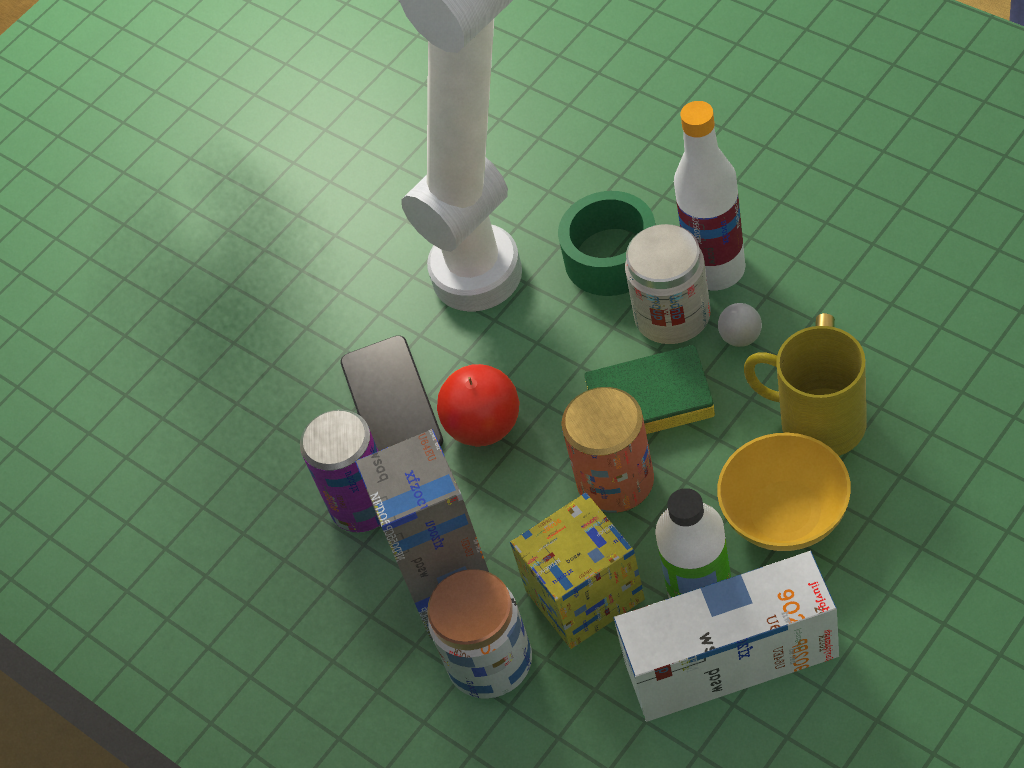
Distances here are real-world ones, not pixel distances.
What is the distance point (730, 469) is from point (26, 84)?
102.3 cm

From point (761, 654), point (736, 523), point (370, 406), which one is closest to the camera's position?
point (761, 654)

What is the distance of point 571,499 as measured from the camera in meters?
1.808

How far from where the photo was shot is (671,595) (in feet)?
5.608

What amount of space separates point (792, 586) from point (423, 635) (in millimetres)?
352

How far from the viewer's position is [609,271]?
6.249 feet

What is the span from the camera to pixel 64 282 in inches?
81.48

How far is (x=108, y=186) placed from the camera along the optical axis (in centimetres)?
214.1

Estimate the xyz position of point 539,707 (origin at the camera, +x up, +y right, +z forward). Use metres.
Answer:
(-0.287, 0.024, 1.690)

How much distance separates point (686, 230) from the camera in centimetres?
183.5

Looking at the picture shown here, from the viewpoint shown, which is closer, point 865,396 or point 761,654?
point 761,654

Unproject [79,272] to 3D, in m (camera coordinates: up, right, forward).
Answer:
(0.122, -0.471, 2.074)

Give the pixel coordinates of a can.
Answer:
[338,468]

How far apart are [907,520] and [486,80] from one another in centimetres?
55.1

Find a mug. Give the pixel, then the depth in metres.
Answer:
(818, 373), 1.807 metres

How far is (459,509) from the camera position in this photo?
63.04 inches

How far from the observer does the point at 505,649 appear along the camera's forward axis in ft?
5.389

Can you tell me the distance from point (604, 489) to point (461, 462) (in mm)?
168

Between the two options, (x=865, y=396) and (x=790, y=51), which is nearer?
(x=865, y=396)
